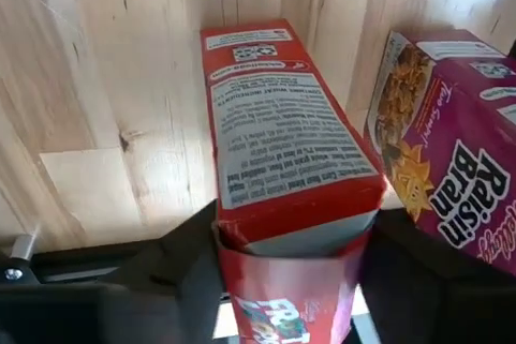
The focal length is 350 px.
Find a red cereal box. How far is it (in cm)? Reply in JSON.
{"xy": [284, 131], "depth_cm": 8.9}
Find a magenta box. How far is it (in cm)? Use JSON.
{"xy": [467, 184], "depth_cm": 13.7}
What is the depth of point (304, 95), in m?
0.102
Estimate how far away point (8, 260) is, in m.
0.221
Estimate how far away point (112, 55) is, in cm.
16.4
